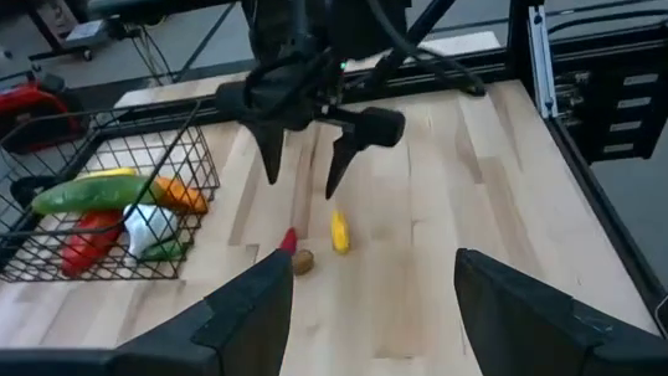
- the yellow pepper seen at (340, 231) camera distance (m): 0.442
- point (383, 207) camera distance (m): 0.473
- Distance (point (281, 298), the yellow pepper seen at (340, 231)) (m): 0.352
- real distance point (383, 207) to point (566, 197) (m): 0.199
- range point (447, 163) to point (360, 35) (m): 0.258
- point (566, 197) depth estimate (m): 0.427
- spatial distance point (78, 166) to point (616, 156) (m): 0.907
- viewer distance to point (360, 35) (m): 0.295
